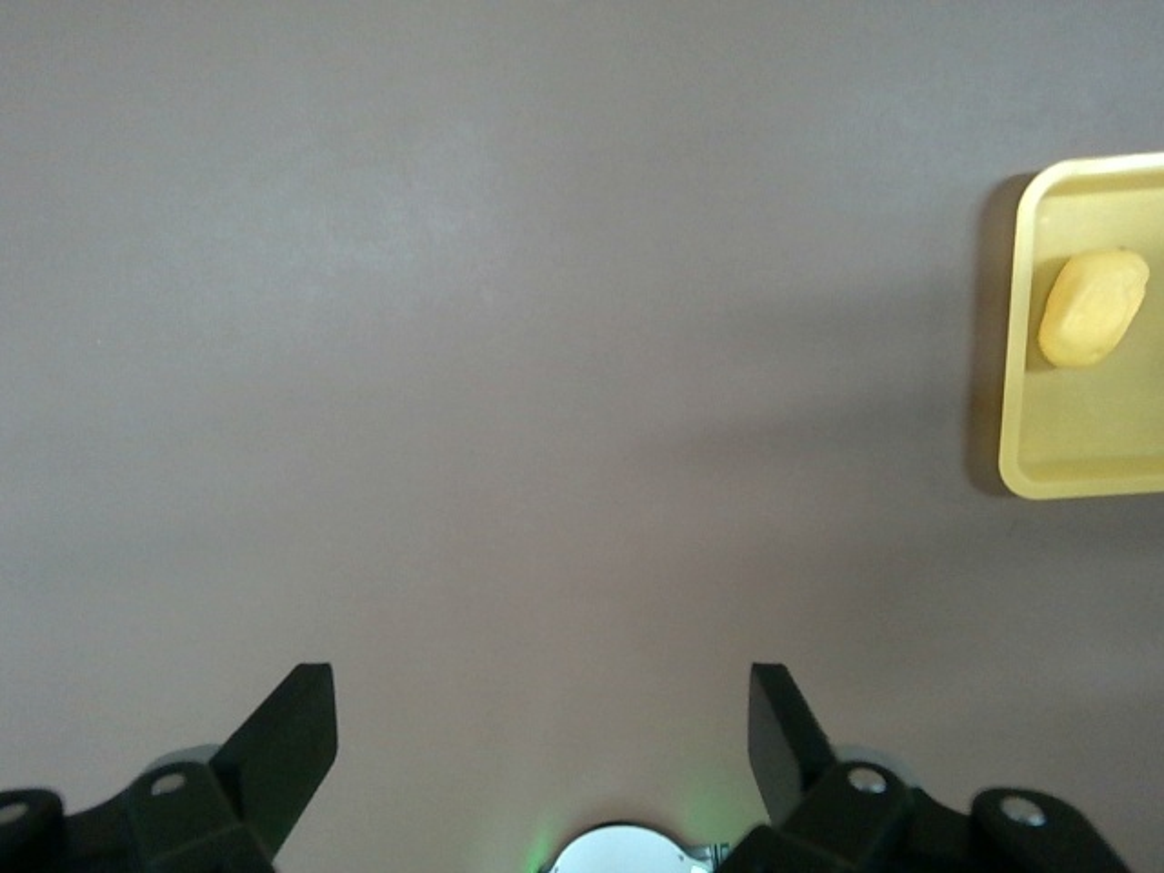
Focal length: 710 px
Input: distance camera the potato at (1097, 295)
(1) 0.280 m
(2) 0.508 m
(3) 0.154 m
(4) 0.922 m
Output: (2)
